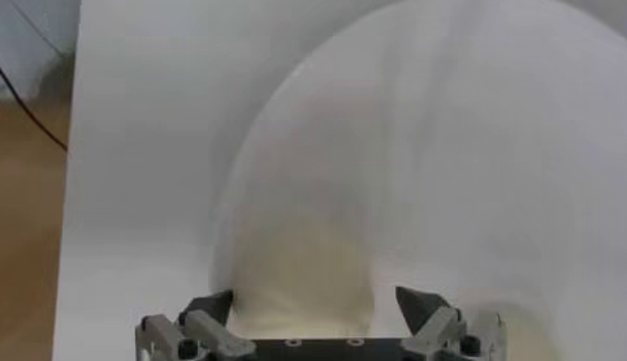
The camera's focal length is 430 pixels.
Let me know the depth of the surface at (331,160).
9.8 in
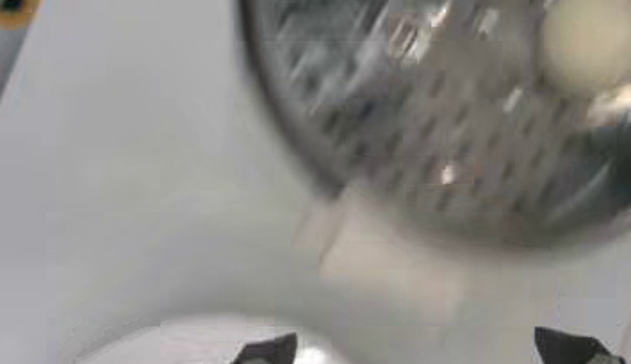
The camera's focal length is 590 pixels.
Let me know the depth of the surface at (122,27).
18.7 in
